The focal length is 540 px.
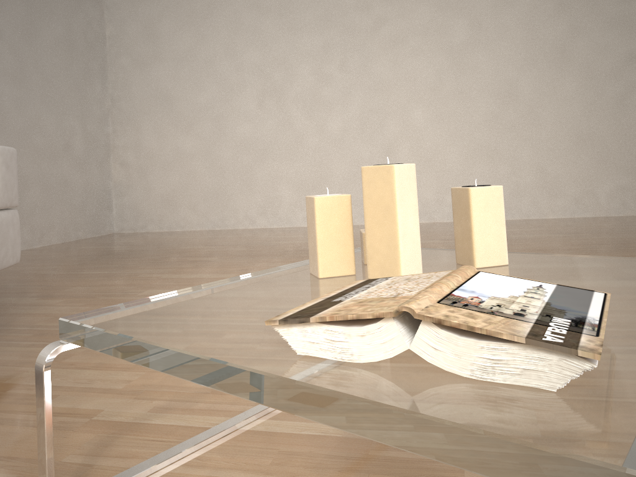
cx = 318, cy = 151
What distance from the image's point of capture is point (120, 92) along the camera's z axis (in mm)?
5162

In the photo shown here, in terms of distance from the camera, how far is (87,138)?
4.86 meters

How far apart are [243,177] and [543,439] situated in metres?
4.54

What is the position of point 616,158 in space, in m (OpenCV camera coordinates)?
(2.22, 0.05, 4.04)

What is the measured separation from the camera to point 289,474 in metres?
0.77

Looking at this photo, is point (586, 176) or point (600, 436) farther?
point (586, 176)

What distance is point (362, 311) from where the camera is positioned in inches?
19.2

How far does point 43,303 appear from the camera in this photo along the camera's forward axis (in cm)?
207

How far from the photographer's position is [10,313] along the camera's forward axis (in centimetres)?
192

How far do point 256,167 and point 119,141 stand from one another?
1409 millimetres

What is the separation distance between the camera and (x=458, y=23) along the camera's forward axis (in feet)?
14.3

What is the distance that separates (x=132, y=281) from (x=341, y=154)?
2439 millimetres

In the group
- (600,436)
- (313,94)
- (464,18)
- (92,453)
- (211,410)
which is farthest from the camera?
(313,94)

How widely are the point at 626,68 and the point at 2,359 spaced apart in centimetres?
424

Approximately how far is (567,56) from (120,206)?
408cm

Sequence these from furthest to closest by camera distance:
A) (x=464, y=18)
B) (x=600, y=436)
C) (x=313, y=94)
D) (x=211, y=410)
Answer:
(x=313, y=94), (x=464, y=18), (x=211, y=410), (x=600, y=436)

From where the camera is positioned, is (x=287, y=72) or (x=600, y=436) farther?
(x=287, y=72)

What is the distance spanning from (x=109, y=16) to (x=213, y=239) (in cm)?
258

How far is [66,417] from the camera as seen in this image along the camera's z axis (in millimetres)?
1012

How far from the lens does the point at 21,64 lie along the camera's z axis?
13.7ft

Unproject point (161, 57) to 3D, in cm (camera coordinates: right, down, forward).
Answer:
(-146, -87, 506)

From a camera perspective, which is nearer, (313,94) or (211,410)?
(211,410)

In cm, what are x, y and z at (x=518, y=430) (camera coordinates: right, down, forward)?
(13, 18, 35)
